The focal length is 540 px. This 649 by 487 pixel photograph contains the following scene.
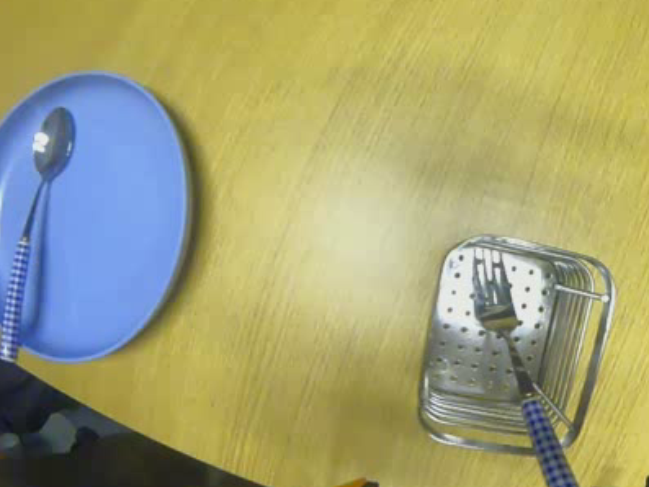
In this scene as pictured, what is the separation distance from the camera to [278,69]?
34.3 cm

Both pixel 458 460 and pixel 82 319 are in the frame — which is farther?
pixel 82 319

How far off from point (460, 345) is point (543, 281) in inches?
2.62

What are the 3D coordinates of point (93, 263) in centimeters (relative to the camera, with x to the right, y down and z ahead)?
(-16.5, 1.2, 35.2)

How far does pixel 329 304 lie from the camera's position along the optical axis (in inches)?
12.64

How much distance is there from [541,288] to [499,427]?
102 mm

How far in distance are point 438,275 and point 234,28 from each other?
244mm

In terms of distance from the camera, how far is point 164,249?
0.34 m

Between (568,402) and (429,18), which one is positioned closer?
(568,402)

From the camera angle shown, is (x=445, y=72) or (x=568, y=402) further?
(x=445, y=72)

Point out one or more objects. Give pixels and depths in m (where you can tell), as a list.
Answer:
- wire cutlery holder (592,330)
- blue plate (126,216): 0.349 m

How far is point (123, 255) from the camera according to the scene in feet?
1.14

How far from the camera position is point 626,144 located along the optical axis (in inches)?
11.42

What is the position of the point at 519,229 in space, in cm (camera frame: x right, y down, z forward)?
(11.3, -1.0, 30.0)

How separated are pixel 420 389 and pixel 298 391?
0.08 m

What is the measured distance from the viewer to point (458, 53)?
318 mm

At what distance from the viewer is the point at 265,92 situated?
1.124 ft

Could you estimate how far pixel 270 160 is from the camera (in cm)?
33.7
